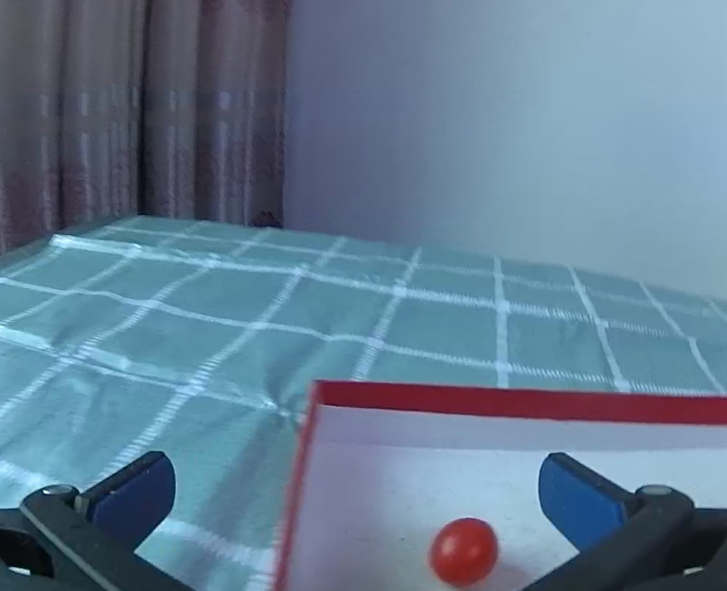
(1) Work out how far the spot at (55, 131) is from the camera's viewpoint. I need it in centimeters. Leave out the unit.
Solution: 78.5
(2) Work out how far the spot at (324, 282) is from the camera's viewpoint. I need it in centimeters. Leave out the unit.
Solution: 50.2
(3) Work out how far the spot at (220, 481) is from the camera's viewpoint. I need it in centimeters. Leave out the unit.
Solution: 24.2
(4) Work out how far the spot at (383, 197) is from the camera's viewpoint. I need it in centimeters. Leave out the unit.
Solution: 128.1
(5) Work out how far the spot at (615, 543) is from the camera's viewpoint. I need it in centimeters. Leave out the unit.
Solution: 7.4
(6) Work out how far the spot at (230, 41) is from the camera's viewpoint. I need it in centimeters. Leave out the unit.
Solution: 113.7
